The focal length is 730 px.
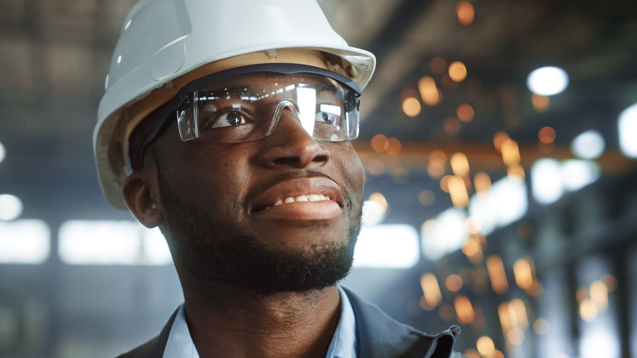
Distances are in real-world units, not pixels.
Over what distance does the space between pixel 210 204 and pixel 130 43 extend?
0.63 m

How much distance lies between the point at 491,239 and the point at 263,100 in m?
16.2

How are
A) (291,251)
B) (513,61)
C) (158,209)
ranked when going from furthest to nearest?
(513,61) → (158,209) → (291,251)

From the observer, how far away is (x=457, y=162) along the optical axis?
831cm

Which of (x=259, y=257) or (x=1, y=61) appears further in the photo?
(x=1, y=61)

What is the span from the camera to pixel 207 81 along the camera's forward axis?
1.72 meters

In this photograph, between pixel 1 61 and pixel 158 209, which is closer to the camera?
pixel 158 209

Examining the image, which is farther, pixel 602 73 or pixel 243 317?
pixel 602 73

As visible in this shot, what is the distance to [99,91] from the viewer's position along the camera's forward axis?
12923mm

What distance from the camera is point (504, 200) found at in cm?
1617

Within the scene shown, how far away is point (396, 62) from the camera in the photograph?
37.5ft

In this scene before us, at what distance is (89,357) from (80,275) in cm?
197

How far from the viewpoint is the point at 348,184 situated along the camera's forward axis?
5.54 ft

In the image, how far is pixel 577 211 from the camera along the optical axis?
14.1 meters

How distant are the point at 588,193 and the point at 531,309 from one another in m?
3.55

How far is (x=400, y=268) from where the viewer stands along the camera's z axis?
64.0ft

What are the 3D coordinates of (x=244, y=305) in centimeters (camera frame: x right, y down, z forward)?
(-17, 29, 163)

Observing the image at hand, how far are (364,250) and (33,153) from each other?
25.6ft

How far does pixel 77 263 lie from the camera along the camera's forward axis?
17.5 m

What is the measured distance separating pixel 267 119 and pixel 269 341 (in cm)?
50

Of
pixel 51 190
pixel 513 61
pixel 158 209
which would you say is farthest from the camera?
pixel 51 190

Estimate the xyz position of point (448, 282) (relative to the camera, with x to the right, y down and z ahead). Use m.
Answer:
(3.32, 2.65, 18.76)

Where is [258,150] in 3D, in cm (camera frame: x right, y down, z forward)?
(-13, -6, 162)
